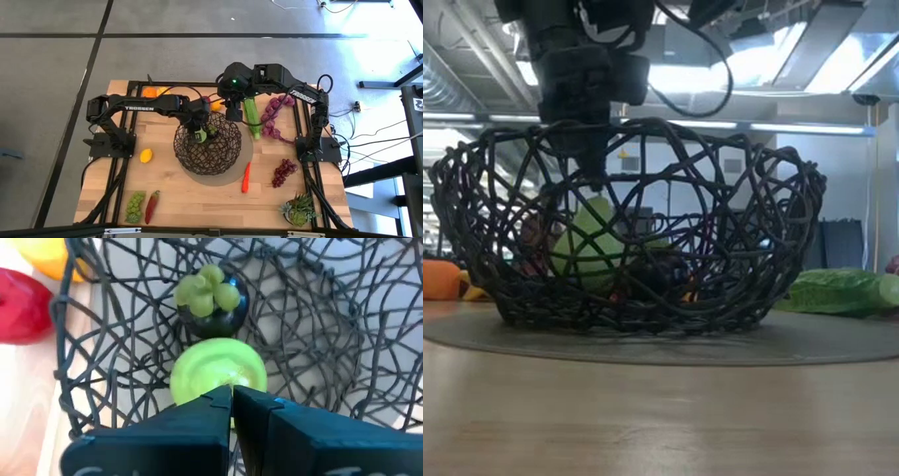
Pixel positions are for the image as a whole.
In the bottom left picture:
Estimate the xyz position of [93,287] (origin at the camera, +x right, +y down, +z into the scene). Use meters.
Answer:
(-0.127, -0.076, 0.225)

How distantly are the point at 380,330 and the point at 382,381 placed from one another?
5.5cm

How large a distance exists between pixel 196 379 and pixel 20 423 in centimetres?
21.8

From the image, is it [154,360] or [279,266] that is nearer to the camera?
[154,360]

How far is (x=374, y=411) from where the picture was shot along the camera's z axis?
8.60 inches

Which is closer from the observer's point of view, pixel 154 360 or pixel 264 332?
pixel 154 360

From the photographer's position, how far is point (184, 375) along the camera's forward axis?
0.14m

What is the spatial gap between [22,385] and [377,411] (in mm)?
373

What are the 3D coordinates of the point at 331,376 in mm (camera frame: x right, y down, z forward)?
(131, 19, 237)

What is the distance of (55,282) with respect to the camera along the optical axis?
0.22 m

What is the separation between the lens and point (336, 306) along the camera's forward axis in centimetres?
23.5

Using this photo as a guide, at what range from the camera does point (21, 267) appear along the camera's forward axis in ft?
0.72

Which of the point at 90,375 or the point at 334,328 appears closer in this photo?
the point at 90,375

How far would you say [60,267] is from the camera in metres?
0.19

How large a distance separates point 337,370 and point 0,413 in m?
0.36

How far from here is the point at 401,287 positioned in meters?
0.23

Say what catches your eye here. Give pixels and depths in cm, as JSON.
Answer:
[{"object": "green apple", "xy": [212, 370], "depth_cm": 13.9}]

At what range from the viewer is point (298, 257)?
23.0 centimetres
